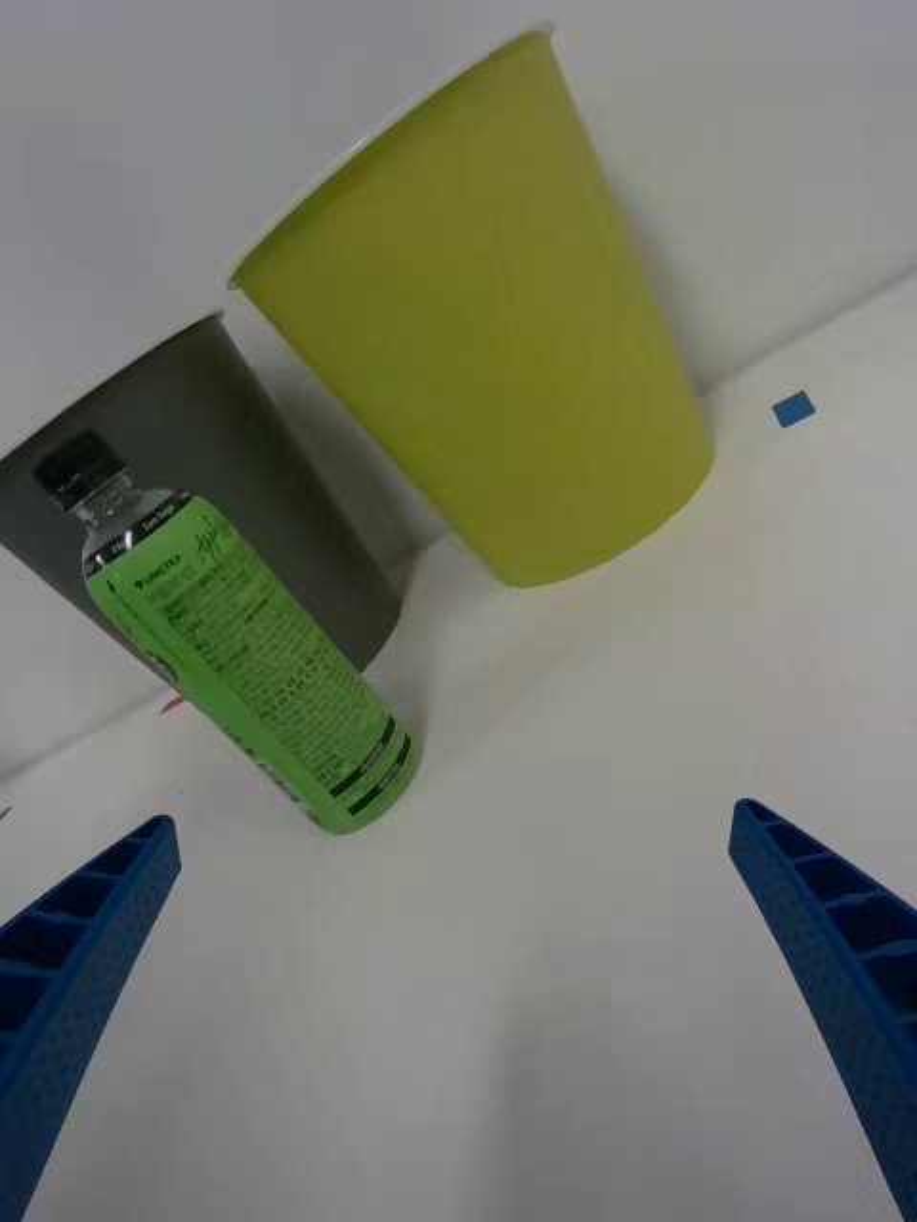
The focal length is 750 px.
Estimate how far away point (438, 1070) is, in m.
0.223
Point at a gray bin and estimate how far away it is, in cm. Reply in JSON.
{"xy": [232, 487], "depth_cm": 43.6}
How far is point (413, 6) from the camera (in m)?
0.432
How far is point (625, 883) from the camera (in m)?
0.237
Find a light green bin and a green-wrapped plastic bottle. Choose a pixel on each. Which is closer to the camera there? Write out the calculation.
Light green bin: at (488, 314), depth ≈ 34.7 cm
Green-wrapped plastic bottle: at (251, 657), depth ≈ 31.1 cm
Comparison: 31.1 < 34.7
Closer: green-wrapped plastic bottle
